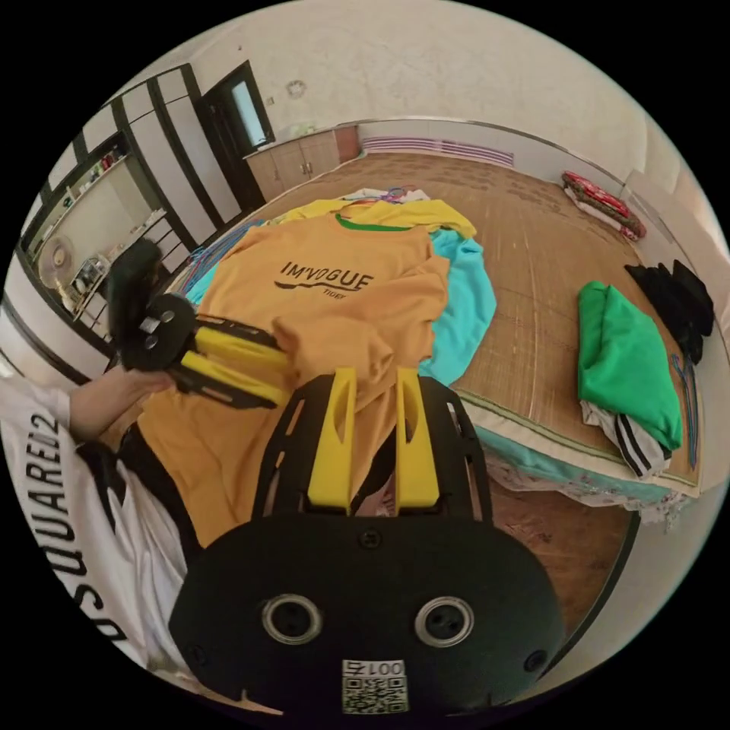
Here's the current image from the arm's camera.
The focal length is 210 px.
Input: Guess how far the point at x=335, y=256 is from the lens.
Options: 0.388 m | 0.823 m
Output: 0.388 m
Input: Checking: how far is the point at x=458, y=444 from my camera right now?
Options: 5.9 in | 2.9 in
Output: 2.9 in
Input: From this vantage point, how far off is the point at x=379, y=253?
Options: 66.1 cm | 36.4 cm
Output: 36.4 cm
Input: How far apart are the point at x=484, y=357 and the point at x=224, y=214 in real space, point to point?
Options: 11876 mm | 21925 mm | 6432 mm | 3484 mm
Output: 3484 mm
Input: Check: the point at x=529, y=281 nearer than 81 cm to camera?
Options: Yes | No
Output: Yes
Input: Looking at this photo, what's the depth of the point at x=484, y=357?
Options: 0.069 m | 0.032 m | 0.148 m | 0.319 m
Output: 0.319 m
